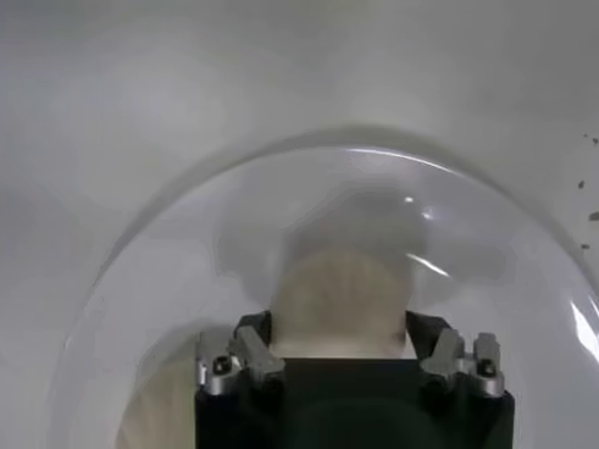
If I'm looking through this camera, how far away is the plate at 148,305?
I'd estimate 0.233 m.
Distance from the plate at 148,305 to the spot at pixel 292,414?
0.132 m
From where the camera stands, is the spot at pixel 292,414 or the spot at pixel 65,99 closer?
It's the spot at pixel 292,414.
From where this photo was taken, how far away is the spot at pixel 7,398?
Roughly 0.245 m.
how about the spot at pixel 577,167, is it farther than 0.4 m from the camera
Nope
The spot at pixel 83,144 — depth?
Looks like 0.258 m.
So how far away from us is the spot at pixel 553,204 in this picture?
Estimated at 0.246 m.
